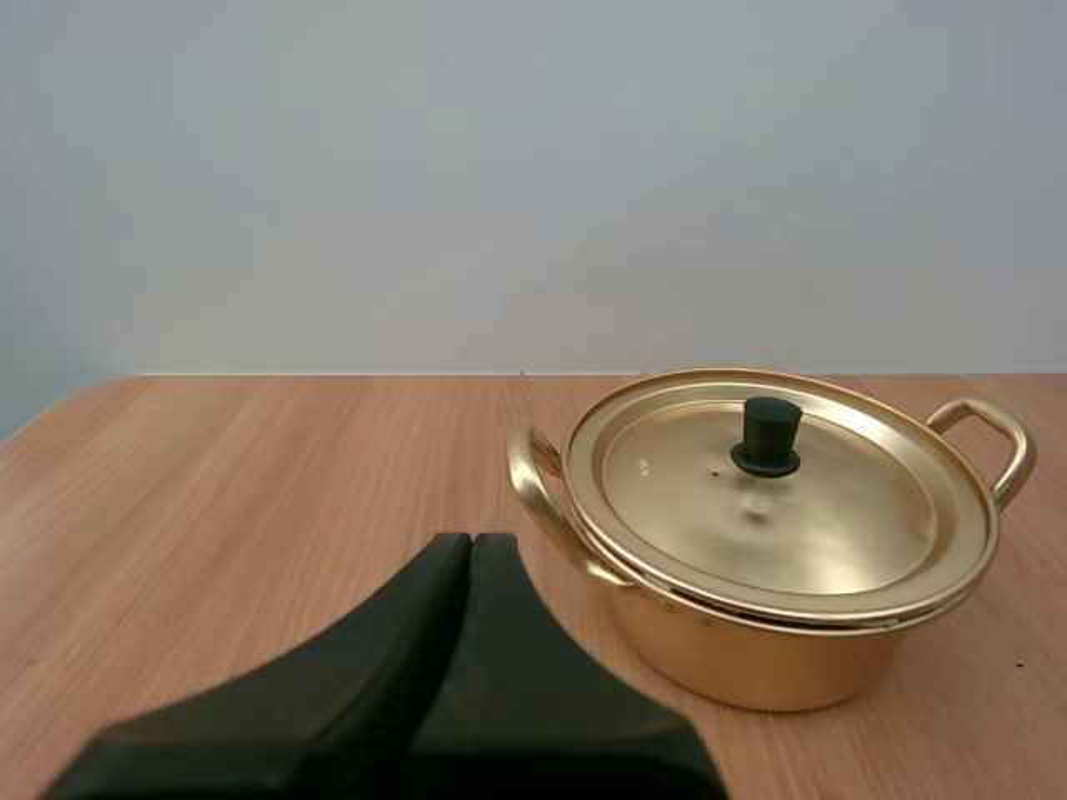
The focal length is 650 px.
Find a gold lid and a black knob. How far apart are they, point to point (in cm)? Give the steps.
Gold lid: pixel (872, 534), depth ≈ 23.5 cm
Black knob: pixel (764, 454), depth ≈ 26.0 cm
Offset across the image ≈ 4.2 cm
Depth offset = 26.0 - 23.5 = 2.5 cm
Distance = √(offset across the image² + depth offset²) = √(4.2² + 2.5²) = 4.9 cm
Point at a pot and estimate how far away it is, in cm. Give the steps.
Location: (772, 524)
Edges: (526, 509), (984, 569)
Span in the image = √((984 - 526)² + (569 - 509)²) = 462 px
Physical span ≈ 15.8 cm
Distance = focal length · physical span / span in the image = 650 · 15.8 / 462 = 22.2 cm
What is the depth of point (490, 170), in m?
0.43
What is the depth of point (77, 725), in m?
0.25
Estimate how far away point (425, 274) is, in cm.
47.0
